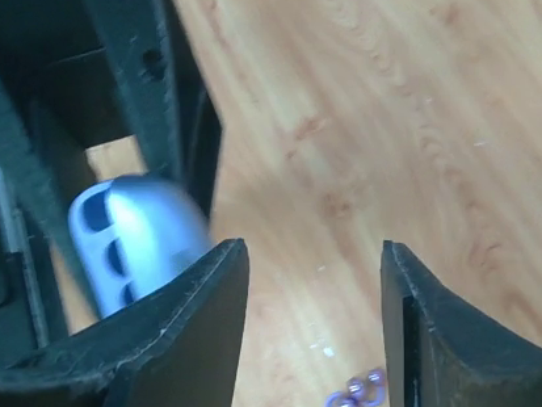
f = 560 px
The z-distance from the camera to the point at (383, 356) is 44.2 cm.
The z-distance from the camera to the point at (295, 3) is 60.8 cm.
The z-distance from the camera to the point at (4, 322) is 57.4 cm.
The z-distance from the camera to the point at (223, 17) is 63.5 cm.
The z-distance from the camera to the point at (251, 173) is 54.6 cm.
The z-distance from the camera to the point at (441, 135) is 49.3 cm.
